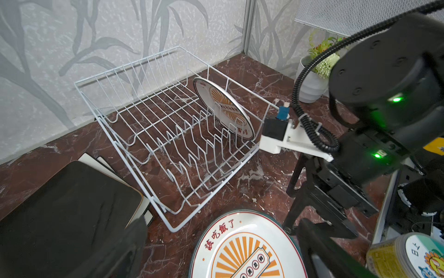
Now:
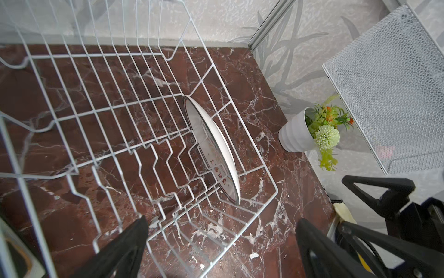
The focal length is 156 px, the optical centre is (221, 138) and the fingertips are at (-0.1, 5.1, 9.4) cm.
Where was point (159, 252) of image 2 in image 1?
[216, 193]
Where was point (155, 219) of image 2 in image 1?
[206, 174]
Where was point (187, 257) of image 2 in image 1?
[239, 194]
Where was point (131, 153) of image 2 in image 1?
[179, 137]
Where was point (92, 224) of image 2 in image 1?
[168, 184]
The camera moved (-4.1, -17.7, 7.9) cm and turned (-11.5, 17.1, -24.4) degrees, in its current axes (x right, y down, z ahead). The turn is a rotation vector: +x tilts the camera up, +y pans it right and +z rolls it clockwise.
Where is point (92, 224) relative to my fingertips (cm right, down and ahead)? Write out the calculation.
Same point in image 1: (168, 184)
Lens distortion: small
Without the rotation = (168, 184) rotated by (11.5, -17.1, 24.4) degrees = (101, 117)
Shift in y = 117 - 224 = -107 px
Pixels from centre = 117 - 138 = -21 px
Depth = (focal length * move down - pixels from centre * move ahead) / shift = (156 * (-17.7) - (-21) * 7.9) / (-107) = (-2761.2 - (-165.9)) / (-107) = -2595.3 / (-107) = 24.3 cm
Right of the camera ~ -20.2 cm
Down from the camera ~ 12.6 cm
From the fingertips = (right, down, depth) - fingertips = (-20.2, 12.6, 24.3) - (-0.1, 5.1, 9.4) = (-20.1, 7.5, 14.9) cm
Between the fingers? no
